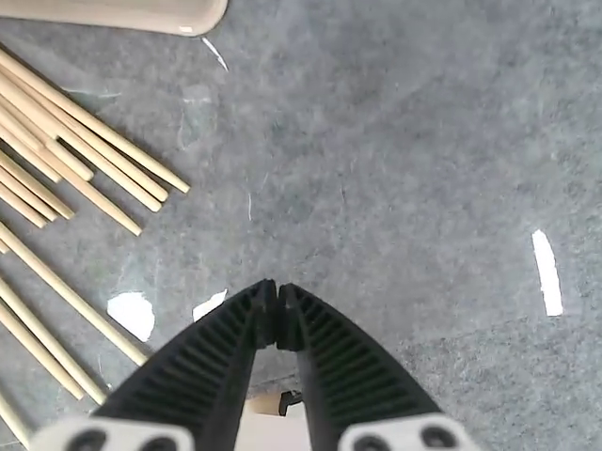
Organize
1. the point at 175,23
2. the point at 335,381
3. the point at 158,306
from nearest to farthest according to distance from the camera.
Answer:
the point at 335,381 < the point at 175,23 < the point at 158,306

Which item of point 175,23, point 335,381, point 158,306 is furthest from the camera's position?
point 158,306

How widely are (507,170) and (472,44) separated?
65 mm

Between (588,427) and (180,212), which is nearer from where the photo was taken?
(180,212)

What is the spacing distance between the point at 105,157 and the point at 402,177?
0.150 meters

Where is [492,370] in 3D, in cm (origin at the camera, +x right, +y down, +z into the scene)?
(10.4, 8.3, 24.3)

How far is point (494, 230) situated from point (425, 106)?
2.97 inches

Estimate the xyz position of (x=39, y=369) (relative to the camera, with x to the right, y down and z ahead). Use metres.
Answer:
(-0.151, 0.080, 0.237)

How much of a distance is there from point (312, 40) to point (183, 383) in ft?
0.565

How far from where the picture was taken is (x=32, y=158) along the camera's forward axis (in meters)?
0.211

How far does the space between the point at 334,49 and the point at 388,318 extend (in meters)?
0.144

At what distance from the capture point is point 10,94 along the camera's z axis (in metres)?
0.204

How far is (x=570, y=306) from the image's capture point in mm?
236

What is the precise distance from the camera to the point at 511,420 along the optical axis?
24.9cm

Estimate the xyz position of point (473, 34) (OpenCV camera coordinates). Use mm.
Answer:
(79, -93, 207)

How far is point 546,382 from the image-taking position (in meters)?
0.246

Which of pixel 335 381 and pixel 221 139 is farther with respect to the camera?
pixel 221 139

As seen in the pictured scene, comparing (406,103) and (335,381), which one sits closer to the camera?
(335,381)

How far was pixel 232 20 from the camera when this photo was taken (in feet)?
0.667

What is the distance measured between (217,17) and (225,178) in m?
0.076

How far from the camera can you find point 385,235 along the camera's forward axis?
22.6cm

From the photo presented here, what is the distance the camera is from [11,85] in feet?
0.671

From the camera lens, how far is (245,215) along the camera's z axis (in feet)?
0.729
